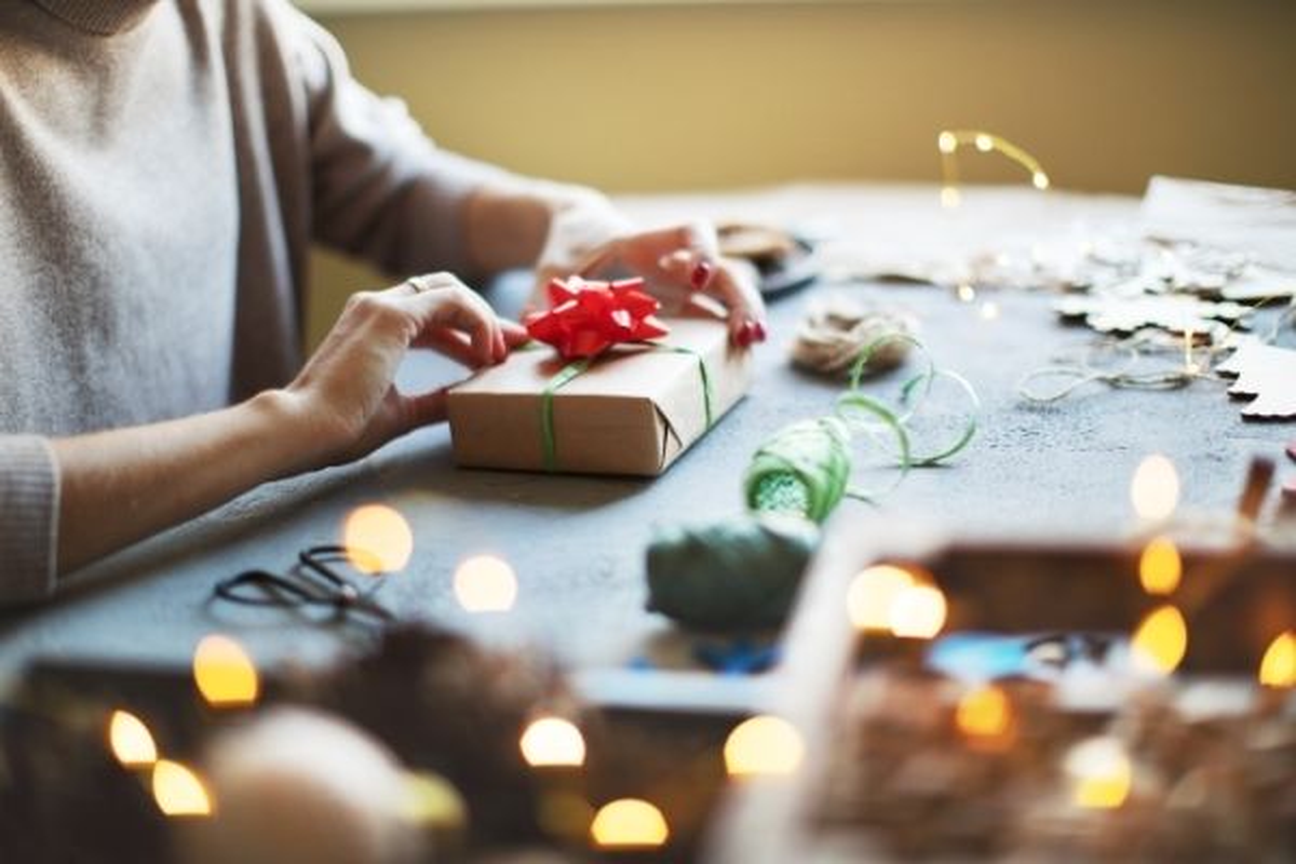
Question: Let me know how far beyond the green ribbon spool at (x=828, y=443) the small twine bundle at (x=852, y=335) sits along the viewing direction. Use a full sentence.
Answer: From the viewpoint, the small twine bundle at (x=852, y=335) is farther than the green ribbon spool at (x=828, y=443) by approximately 0.24 m.

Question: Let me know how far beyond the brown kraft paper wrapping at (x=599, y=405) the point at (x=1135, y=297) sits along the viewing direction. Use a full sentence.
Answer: From the viewpoint, the point at (x=1135, y=297) is farther than the brown kraft paper wrapping at (x=599, y=405) by approximately 0.23 m.

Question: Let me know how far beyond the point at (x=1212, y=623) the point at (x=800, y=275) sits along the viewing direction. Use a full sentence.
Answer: From the viewpoint, the point at (x=800, y=275) is farther than the point at (x=1212, y=623) by approximately 0.59 m.

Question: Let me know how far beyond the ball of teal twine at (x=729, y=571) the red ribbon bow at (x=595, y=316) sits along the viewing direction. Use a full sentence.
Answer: From the viewpoint, the red ribbon bow at (x=595, y=316) is farther than the ball of teal twine at (x=729, y=571) by approximately 0.25 m.

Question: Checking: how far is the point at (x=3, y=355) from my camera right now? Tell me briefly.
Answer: The point at (x=3, y=355) is at a depth of 1.32 m.

